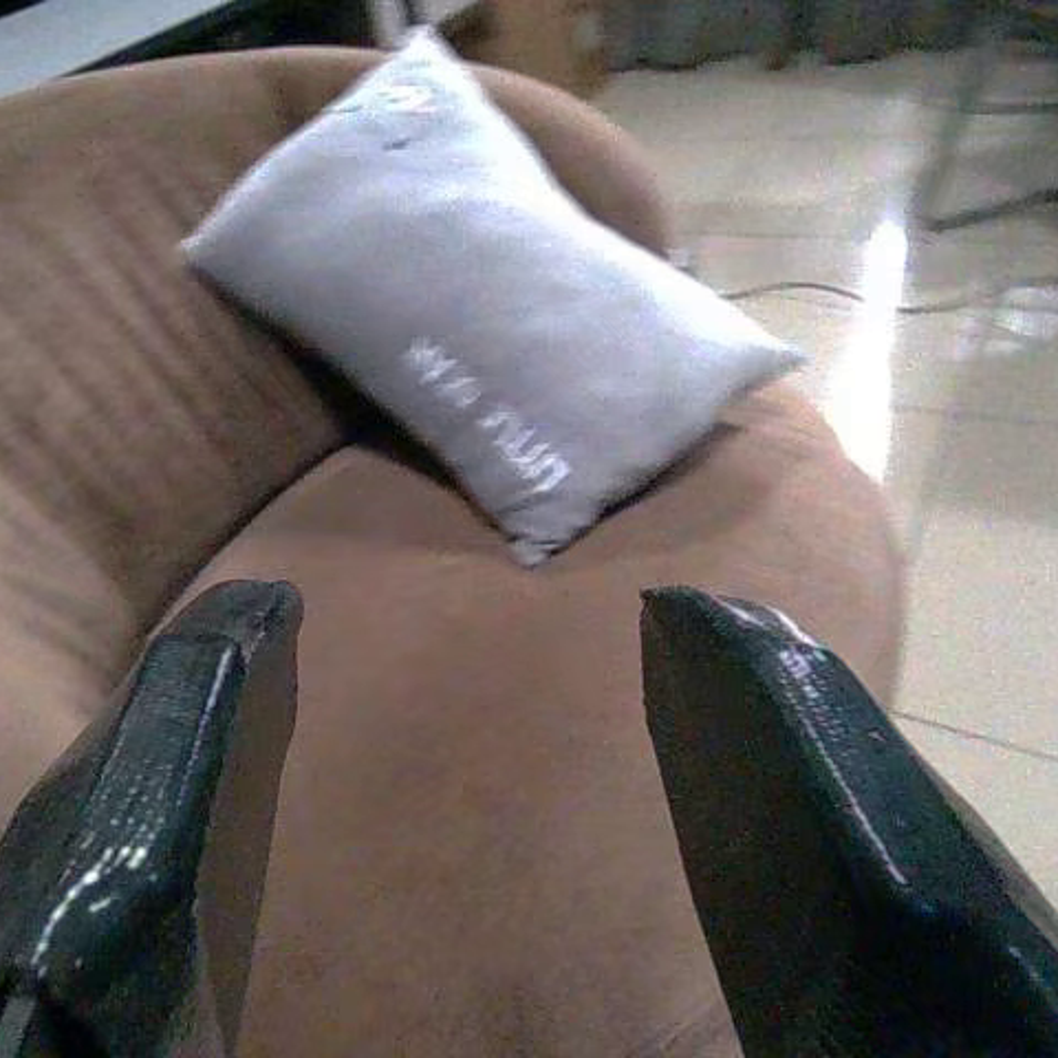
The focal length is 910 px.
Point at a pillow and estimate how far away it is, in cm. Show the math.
Pixel: (404, 232)
Edges: (391, 413), (577, 206)
Apparent size = sqrt((577 - 391)^2 + (413 - 206)^2) = 278 px
Real size ≈ 20.7 cm
Distance from the camera = focal length * real size / apparent size = 910 * 20.7 / 278 = 67.8 cm
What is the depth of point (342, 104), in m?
0.73
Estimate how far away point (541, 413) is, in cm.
62.1
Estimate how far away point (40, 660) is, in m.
0.57
